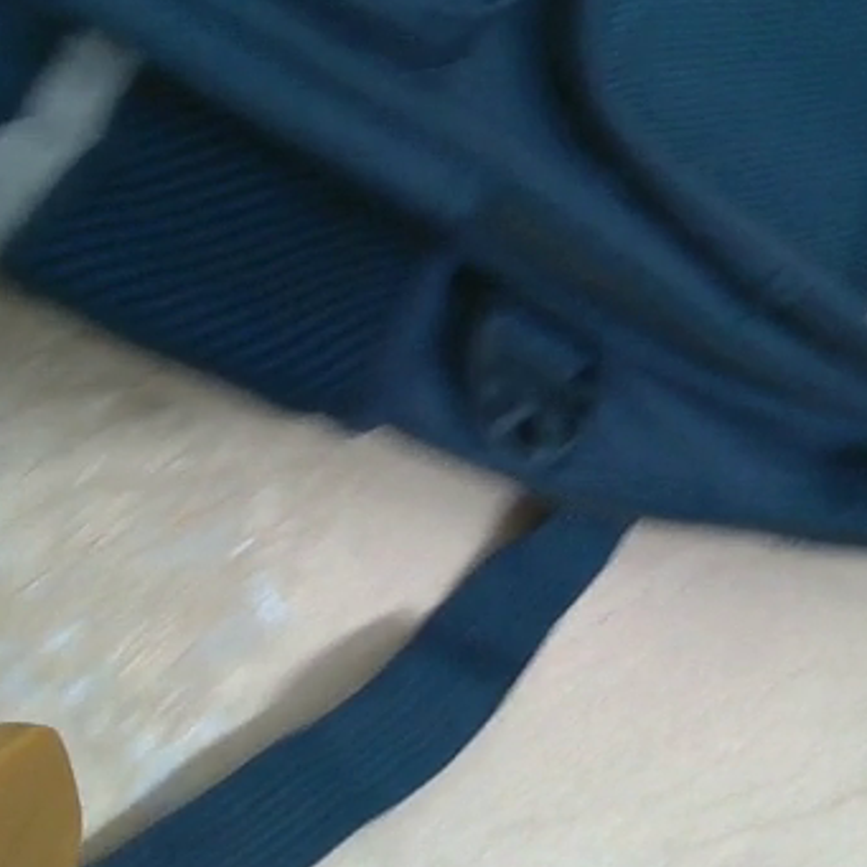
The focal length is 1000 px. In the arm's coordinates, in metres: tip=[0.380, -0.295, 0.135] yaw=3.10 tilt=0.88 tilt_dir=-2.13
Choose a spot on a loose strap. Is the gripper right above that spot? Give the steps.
Loose strap: pixel (359, 733)
Spot straight below the gripper: (220, 717)
Error right in the image ≈ 0.026 m
Error up in the image ≈ -0.003 m
Image right, in the arm's axes = (cos(yaw), sin(yaw)) = (cos(3.10), sin(3.10)) = (-0.999, 0.042)
Image up, in the arm's axes = (-sin(yaw), cos(yaw)) = (-0.042, -0.999)
Move = error right · image right + error up · image up = 0.026 · (-0.999, 0.042) + (-0.003) · (-0.042, -0.999) = (-0.026, 0.004) m
New position = tip + move = (0.380, -0.295) + (-0.026, 0.004) = (0.354, -0.291) m
Distance to move = √((-0.026)² + 0.004²) = 0.026 m
Lined up (within 0.02 m)? 0.026 ≥ 0.02, so no
